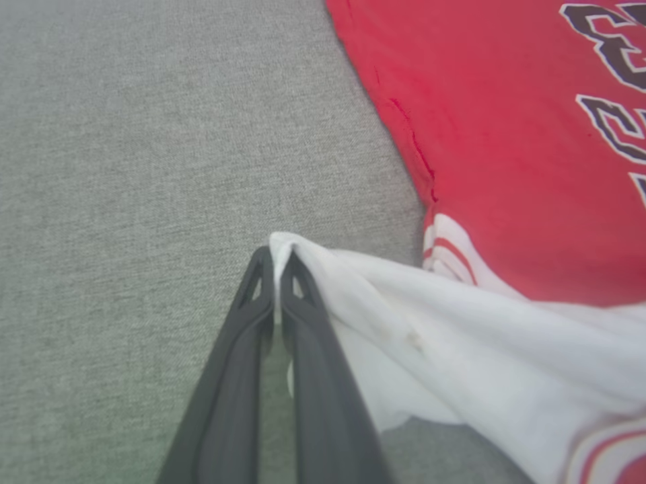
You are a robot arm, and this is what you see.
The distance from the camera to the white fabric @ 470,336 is 105 millimetres.
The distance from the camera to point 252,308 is 78 millimetres.
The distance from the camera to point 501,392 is 103 millimetres.
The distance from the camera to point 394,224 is 133 millimetres.
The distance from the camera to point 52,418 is 98 millimetres.
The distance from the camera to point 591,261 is 129 millimetres.
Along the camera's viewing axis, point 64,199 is 129 millimetres out.
